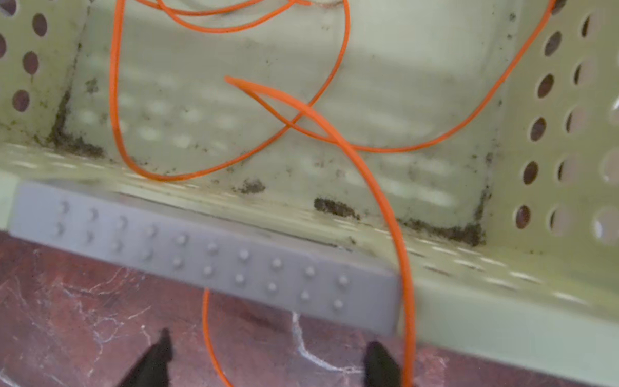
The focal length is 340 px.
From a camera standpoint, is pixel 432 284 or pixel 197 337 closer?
pixel 432 284

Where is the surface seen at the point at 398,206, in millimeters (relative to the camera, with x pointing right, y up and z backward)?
(35, -4, -148)

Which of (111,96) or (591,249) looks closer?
(591,249)

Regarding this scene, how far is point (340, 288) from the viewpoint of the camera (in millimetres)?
67

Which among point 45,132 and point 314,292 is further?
point 45,132

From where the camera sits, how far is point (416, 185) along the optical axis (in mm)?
148

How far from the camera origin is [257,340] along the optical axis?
14.8 cm

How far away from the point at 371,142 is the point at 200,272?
0.100 meters

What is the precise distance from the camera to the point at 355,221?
5.64 inches

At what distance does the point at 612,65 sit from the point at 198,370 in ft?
0.568

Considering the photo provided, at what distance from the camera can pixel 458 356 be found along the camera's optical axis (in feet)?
0.501

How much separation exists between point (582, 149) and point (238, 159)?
11.5cm

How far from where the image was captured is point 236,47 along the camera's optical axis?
5.78 inches

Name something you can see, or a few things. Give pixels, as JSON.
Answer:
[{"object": "orange cable", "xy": [122, 46]}]

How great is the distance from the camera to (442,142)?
0.487ft

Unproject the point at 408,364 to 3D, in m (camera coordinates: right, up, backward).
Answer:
(0.018, -0.029, -0.069)

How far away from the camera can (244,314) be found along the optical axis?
0.148m

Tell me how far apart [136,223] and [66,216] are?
0.050 feet
